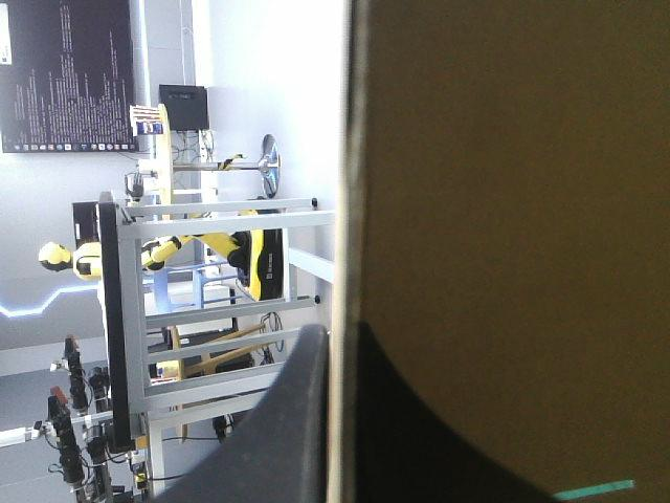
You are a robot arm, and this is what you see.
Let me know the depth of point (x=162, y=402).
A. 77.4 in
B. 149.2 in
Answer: A
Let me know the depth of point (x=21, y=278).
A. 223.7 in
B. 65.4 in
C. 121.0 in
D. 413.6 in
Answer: A
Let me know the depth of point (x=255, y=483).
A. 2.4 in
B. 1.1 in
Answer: A
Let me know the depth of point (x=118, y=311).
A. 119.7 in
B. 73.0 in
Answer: B
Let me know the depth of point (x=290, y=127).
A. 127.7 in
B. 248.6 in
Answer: A
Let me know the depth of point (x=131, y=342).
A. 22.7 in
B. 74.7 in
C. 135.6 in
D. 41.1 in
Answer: B
